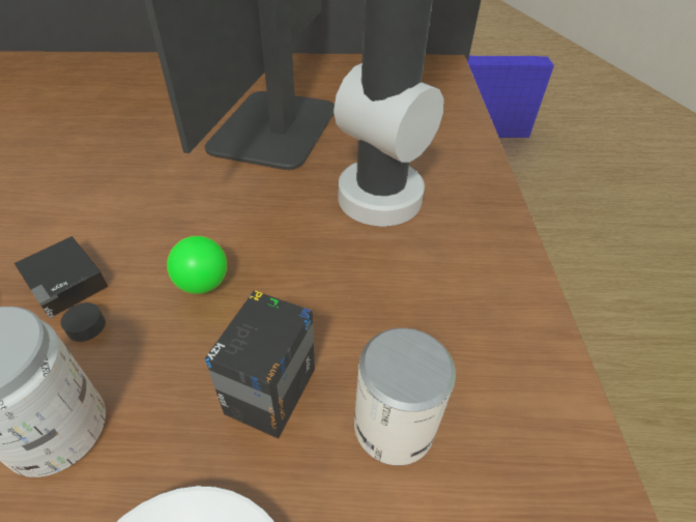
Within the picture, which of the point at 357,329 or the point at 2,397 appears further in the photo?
the point at 357,329

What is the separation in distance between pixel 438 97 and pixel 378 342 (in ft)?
1.052

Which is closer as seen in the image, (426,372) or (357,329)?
(426,372)

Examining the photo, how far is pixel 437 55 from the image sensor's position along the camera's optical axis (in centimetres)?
103.7

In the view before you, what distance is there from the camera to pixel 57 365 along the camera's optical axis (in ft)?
1.157

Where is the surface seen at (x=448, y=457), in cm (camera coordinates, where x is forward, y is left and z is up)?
(42.7, -9.0, -17.6)

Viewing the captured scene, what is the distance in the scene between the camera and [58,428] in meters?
0.368

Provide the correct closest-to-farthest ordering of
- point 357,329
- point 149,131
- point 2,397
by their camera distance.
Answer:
point 2,397
point 357,329
point 149,131

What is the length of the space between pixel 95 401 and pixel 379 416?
25.8 cm

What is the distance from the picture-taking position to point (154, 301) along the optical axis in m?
0.538

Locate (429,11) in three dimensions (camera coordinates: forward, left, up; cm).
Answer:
(48.3, -8.2, 25.3)

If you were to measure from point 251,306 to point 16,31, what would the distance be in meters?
1.015

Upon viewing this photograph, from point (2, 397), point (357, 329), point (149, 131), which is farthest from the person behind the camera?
point (149, 131)

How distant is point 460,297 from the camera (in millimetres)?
557

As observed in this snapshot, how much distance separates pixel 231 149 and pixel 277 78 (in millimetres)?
131

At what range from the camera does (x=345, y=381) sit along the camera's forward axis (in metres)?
0.475

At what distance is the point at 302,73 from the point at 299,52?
98 millimetres

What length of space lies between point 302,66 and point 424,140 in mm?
516

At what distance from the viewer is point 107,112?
839 mm

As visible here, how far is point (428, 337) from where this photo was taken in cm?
38.3

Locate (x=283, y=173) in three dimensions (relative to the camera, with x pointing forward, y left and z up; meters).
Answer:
(0.720, 0.100, 0.135)

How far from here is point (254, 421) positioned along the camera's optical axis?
0.424 m
